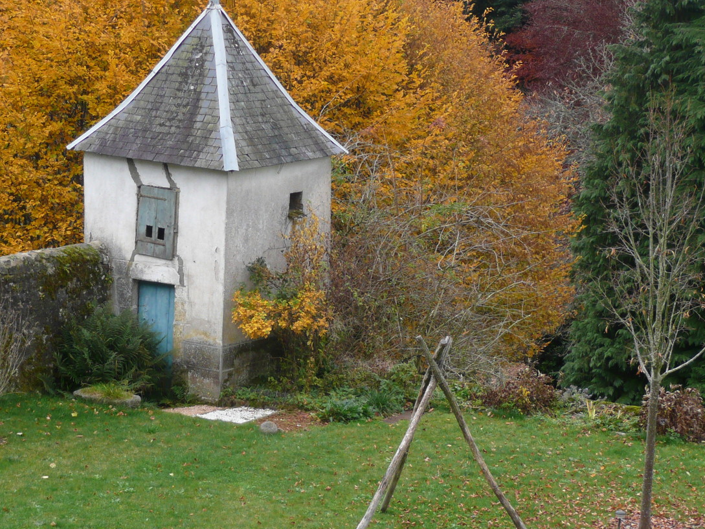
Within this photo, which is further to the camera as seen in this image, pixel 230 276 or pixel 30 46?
pixel 30 46

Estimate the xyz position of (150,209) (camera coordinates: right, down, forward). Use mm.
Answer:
(-3452, -941, 16516)

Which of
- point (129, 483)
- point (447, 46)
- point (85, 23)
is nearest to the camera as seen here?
point (129, 483)

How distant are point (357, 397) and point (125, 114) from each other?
6365 mm

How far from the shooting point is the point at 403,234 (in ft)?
57.3

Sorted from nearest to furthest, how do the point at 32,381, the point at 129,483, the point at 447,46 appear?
the point at 129,483, the point at 32,381, the point at 447,46

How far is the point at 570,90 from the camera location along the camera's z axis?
1246 inches

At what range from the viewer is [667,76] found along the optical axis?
17.7 m

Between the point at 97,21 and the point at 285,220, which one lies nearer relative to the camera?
the point at 285,220

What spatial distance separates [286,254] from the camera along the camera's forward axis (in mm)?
16625

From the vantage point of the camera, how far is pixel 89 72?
66.0ft

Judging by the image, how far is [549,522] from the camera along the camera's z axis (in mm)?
10811

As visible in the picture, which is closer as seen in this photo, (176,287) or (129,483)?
(129,483)

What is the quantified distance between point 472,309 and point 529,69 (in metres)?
19.4

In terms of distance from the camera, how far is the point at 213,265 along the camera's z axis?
16.0m

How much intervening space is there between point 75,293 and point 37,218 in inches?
180

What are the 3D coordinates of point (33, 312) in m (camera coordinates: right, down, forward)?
(-5.07, 0.76, 15.32)

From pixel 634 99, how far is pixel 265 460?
9901mm

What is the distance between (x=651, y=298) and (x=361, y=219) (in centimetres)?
796

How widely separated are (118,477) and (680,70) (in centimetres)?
1215

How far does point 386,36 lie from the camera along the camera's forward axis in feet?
74.7

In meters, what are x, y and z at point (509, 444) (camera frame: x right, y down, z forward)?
(2.18, 2.51, 13.75)

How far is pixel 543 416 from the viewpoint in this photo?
51.0 feet
